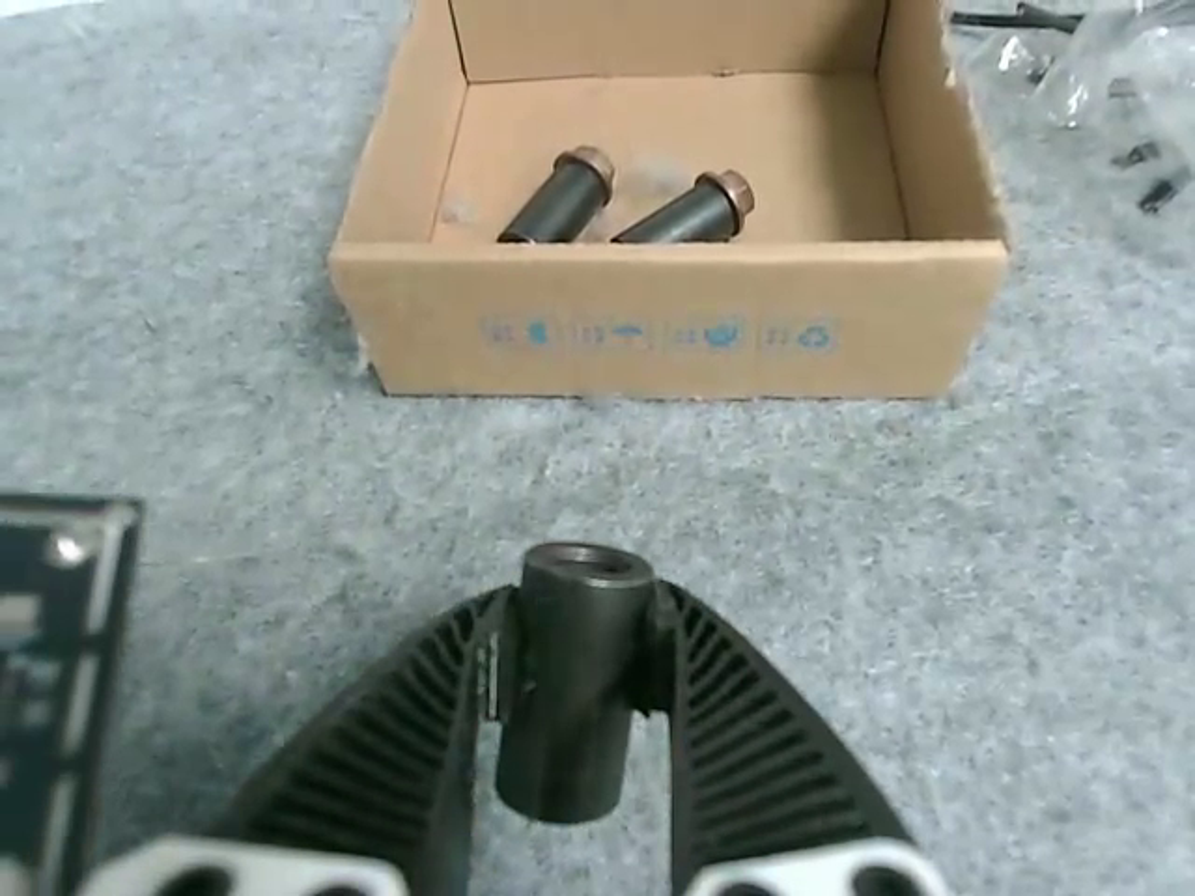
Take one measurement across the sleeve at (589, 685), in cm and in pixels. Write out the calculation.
Actual size ≈ 2.0 cm
Edge pixels: (512, 675), (649, 694)
Size in the image = √((649 - 512)² + (694 - 675)²) = 138 px
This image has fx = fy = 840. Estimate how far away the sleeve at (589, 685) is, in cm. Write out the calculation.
Depth = focal length · actual size / size in the image = 840 · 2.0 / 138 = 12.2 cm
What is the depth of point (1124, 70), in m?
0.28
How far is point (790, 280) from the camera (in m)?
0.18
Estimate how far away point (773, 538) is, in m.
0.20
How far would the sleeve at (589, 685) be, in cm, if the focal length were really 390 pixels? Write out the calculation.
Depth = focal length · actual size / size in the image = 390 · 2.0 / 138 = 5.7 cm
